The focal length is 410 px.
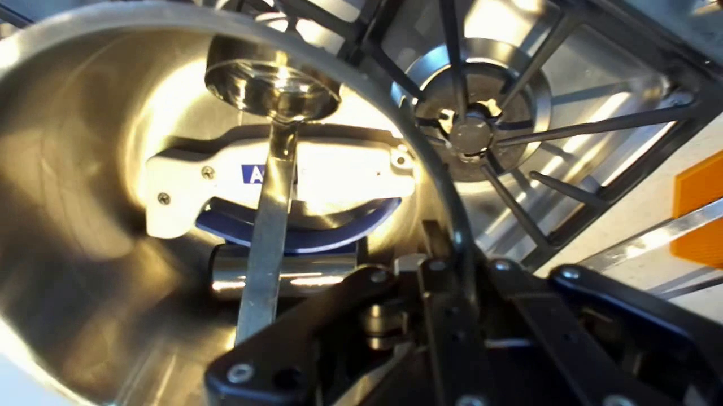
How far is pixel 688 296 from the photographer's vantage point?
0.47 m

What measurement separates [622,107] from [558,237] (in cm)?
13.6

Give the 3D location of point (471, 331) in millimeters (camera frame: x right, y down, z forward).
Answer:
(23, 28, 91)

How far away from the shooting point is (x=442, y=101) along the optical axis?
360 mm

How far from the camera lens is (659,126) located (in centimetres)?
35.7

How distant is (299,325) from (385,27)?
32.0cm

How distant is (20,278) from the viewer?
156 mm

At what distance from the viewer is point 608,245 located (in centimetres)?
45.5

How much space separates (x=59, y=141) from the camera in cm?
16.2

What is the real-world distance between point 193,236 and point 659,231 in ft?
1.46

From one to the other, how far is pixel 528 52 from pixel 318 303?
326 millimetres

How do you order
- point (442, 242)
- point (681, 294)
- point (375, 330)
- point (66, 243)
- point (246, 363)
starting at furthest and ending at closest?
point (681, 294) > point (66, 243) > point (442, 242) > point (375, 330) > point (246, 363)

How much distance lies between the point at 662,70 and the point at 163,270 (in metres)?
0.37

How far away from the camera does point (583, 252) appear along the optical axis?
466mm

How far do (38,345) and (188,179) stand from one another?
88 millimetres

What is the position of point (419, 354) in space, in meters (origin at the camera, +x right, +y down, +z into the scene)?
(0.012, 0.032, 0.089)

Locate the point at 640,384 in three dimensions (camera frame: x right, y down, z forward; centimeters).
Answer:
(4.9, 3.2, 7.4)

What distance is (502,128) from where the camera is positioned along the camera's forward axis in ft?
1.18

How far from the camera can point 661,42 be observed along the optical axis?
312mm

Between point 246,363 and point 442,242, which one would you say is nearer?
point 246,363

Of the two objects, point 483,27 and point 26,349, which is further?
point 483,27

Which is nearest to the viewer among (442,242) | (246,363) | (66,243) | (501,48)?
(246,363)
